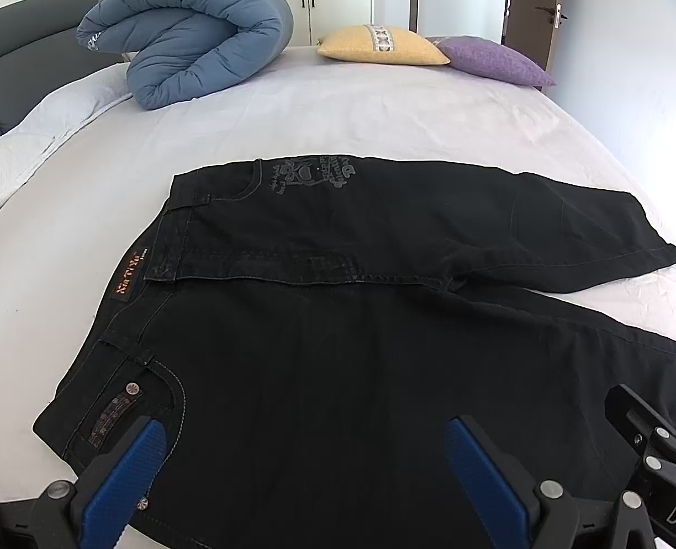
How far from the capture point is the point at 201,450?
0.17 m

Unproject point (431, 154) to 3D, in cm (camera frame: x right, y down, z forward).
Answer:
(15.2, -19.5, 51.8)

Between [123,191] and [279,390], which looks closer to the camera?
[279,390]

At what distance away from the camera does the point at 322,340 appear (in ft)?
0.77

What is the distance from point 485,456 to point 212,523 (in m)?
0.15

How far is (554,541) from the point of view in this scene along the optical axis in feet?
0.14

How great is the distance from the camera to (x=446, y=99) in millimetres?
721

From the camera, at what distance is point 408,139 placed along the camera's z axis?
558 millimetres

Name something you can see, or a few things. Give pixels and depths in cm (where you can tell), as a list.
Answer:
- orange label (131, 277): 27.5 cm
- yellow cushion (384, 45): 93.3 cm
- purple cushion (497, 60)
- rolled blue duvet (193, 41): 75.3 cm
- bed (331, 113): 64.8 cm

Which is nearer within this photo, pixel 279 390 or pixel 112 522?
pixel 112 522

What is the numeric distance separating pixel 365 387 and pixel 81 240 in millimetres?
439

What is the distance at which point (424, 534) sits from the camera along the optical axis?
0.15 meters

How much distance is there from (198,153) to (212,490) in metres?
0.54

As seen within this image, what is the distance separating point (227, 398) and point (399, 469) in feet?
0.38

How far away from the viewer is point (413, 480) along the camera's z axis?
6.61 inches

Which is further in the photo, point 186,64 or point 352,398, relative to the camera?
point 186,64

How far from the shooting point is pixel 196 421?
184 mm

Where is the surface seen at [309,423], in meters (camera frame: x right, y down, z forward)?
(-0.016, 0.089, 0.191)
